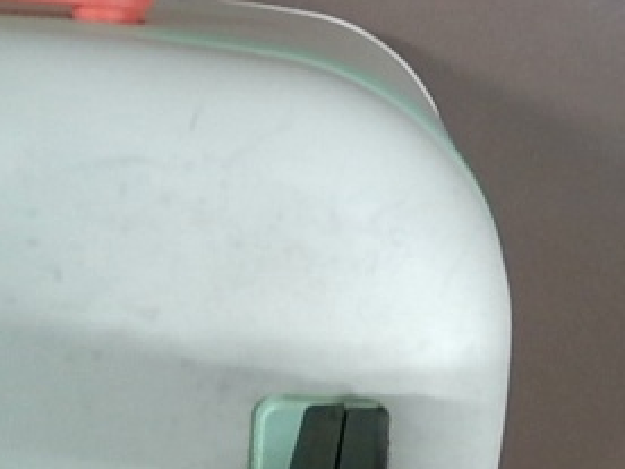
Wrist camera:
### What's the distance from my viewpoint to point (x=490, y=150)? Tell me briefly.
Looks like 336 mm.

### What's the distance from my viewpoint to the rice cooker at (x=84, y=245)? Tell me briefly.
Looks like 161 mm.

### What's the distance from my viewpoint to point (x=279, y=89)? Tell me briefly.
Looks like 164 mm.

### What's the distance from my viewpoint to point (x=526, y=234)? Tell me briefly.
Looks like 346 mm.

